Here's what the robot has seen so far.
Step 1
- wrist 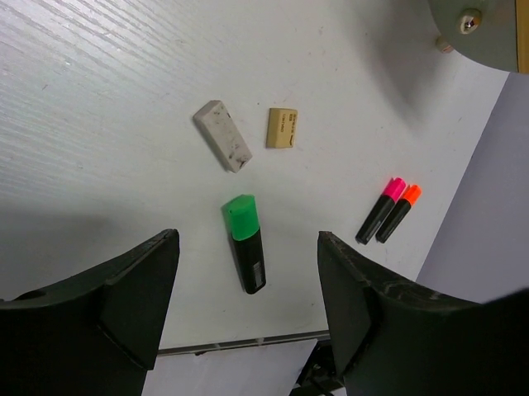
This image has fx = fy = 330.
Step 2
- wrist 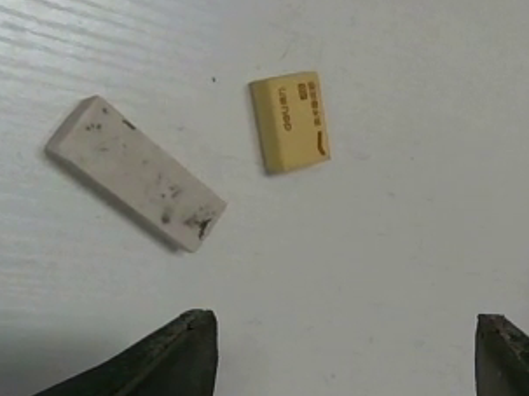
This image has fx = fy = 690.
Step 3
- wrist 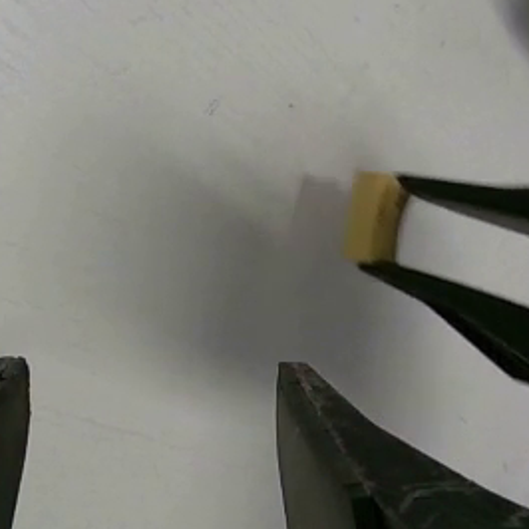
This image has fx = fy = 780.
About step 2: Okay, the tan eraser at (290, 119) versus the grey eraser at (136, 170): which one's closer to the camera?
Between the grey eraser at (136, 170) and the tan eraser at (290, 119), the nearer to the camera turns out to be the grey eraser.
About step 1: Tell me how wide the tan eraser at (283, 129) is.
The breadth of the tan eraser at (283, 129) is about 2.3 centimeters.
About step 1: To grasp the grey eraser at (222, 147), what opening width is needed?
The real-world width of the grey eraser at (222, 147) is close to 2.4 centimeters.
